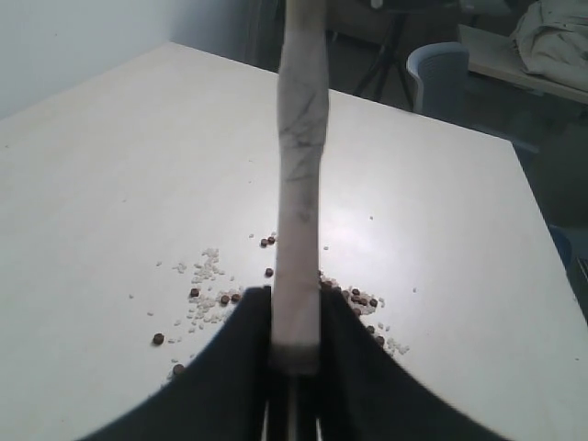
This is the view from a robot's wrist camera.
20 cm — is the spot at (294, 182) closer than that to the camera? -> yes
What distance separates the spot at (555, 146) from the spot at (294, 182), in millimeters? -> 1871 mm
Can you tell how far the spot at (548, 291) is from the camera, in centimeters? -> 49.3 cm
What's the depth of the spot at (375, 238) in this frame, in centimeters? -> 50.5 cm
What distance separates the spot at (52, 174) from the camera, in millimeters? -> 478 mm
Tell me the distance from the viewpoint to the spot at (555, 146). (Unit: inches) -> 66.5 in
